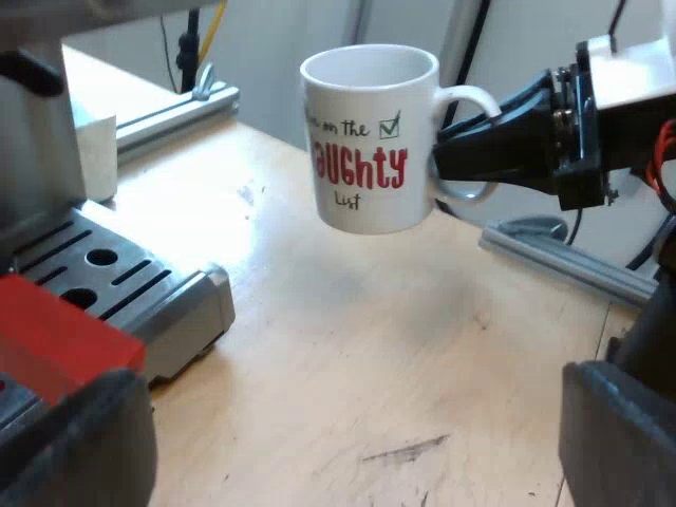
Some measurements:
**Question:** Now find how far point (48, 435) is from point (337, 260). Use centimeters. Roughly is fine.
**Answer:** 47 cm

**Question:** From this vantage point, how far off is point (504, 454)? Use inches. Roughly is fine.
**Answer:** 17 in

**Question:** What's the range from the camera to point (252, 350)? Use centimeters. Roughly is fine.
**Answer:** 45 cm

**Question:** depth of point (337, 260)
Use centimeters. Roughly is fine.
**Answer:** 56 cm

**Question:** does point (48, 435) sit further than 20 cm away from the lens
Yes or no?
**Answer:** no

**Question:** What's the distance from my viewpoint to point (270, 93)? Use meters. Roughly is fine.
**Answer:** 1.51 m

